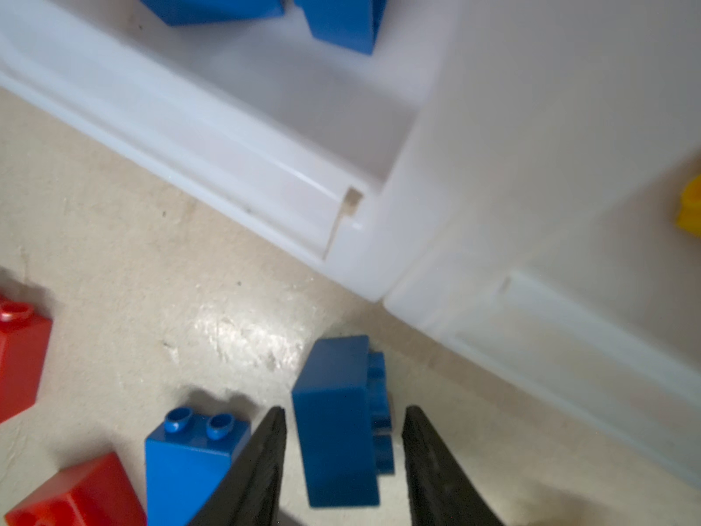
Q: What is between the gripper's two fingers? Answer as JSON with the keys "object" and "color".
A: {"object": "toy brick", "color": "blue"}
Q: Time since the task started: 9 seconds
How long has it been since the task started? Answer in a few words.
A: 9 seconds
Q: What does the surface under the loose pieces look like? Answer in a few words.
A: Beige and slightly shiny
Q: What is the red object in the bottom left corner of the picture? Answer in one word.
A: Brick
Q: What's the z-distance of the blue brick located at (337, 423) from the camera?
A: Approximately 7.7 centimeters.
